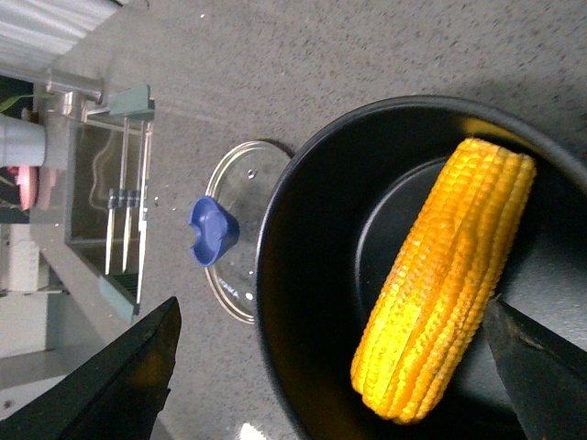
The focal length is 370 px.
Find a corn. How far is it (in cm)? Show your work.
Position in the image: (440, 276)
Opposite edges: (381, 416), (502, 147)
Span in the image = √((502 − 381)² + (416 − 147)²) = 295 px
Actual span ≈ 14.9 cm
Distance = focal length × actual span / span in the image = 370 × 14.9 / 295 = 18.7 cm
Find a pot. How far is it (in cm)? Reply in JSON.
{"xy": [293, 276], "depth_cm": 23.2}
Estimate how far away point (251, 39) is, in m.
0.36
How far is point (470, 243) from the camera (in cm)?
16.7
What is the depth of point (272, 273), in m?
0.22
